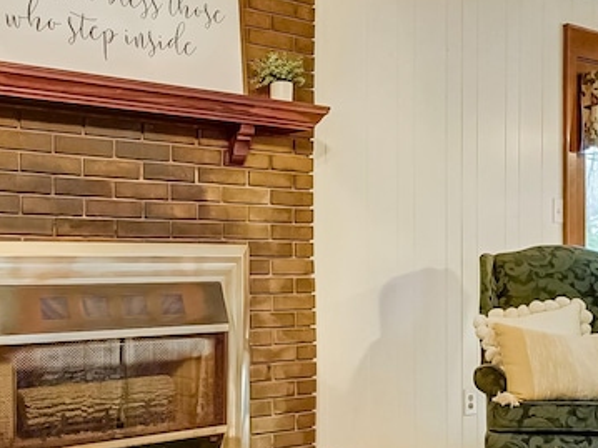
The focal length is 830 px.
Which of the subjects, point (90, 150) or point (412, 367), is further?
point (412, 367)

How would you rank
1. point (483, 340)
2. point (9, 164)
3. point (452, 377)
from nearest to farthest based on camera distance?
point (9, 164)
point (483, 340)
point (452, 377)

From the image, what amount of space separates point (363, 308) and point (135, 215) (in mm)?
1120

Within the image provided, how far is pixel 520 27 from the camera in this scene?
409 cm

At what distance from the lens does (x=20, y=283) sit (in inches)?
97.6

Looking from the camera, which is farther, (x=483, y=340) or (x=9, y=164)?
(x=483, y=340)

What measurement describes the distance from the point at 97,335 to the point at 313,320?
3.14ft

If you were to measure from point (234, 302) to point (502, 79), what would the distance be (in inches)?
72.8

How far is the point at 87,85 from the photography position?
2.52 meters

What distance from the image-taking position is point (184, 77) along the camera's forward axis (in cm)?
291

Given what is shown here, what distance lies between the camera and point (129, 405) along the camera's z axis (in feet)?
8.63

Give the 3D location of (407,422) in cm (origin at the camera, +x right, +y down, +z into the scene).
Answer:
(46, 85, 355)

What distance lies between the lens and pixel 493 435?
282 cm

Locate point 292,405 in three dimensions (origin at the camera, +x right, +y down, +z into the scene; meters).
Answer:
(-0.03, 0.68, 3.10)

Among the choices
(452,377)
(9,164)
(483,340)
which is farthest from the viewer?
(452,377)

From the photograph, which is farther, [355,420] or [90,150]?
[355,420]

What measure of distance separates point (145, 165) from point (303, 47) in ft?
2.78

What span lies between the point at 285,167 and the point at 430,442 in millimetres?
1400

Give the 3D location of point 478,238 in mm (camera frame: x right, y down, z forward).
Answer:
(827, 71, 3893)

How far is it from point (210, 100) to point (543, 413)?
60.1 inches

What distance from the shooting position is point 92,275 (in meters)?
2.64

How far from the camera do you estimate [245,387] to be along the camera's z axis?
9.60 feet

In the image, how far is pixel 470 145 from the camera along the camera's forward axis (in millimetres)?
3877
